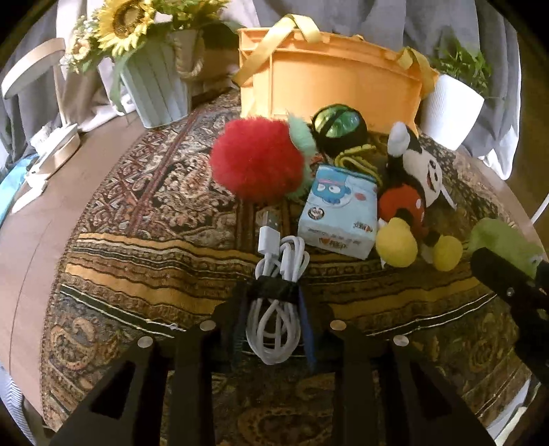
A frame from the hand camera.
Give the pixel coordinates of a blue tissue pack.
(338, 213)

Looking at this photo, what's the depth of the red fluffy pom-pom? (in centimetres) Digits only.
13.2

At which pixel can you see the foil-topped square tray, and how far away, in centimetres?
not visible

